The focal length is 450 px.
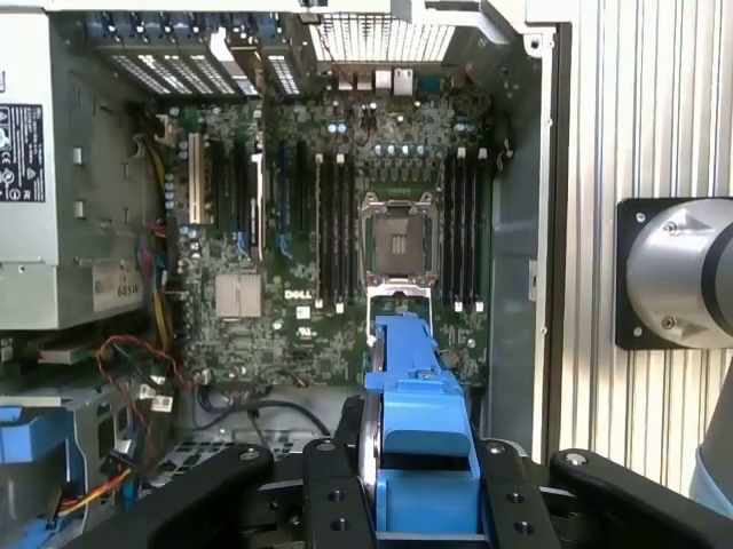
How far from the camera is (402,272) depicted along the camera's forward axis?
446 millimetres

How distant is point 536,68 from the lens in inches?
11.87

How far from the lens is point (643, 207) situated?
461 millimetres

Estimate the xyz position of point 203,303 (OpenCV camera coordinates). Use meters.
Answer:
(-0.166, 0.027, 0.449)

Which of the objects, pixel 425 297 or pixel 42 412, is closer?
pixel 42 412

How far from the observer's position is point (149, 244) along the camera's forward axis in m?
0.380

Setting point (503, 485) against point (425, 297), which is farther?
point (425, 297)

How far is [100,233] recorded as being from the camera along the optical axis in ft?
1.144

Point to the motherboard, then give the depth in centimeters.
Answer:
[343,229], 44.3 centimeters

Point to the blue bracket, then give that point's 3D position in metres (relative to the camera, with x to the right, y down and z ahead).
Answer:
(419, 435), at (0.011, 0.034, 0.095)

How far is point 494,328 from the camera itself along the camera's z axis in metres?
0.441

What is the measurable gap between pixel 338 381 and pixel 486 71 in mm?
316

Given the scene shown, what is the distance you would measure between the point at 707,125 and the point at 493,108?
237 mm

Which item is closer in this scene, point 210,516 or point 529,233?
point 210,516

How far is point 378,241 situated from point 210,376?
218 millimetres

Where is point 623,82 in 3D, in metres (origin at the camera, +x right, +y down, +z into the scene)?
(0.264, -0.201, 0.460)

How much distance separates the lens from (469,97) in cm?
43.7

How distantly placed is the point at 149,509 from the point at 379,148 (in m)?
0.391

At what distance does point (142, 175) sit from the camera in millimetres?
411
